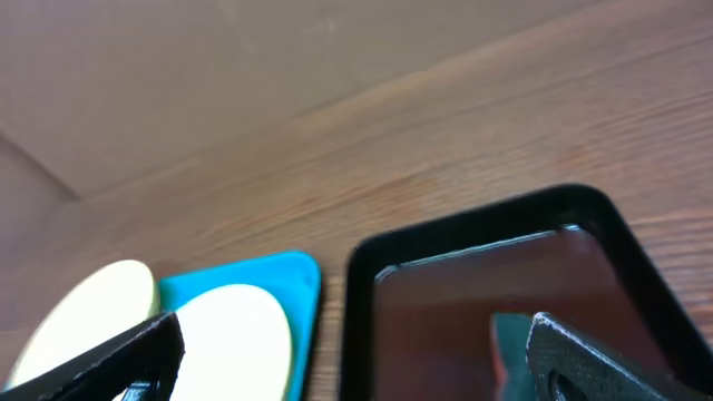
Query: Which side of the fingers is the turquoise tray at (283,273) on, and how far over? No need to be exact.
Result: Left: 74 mm.
Query: Along the line the hand is pointing, how far ahead of the fingertips does the turquoise tray lie? No need to be exact.
Result: ~235 mm.
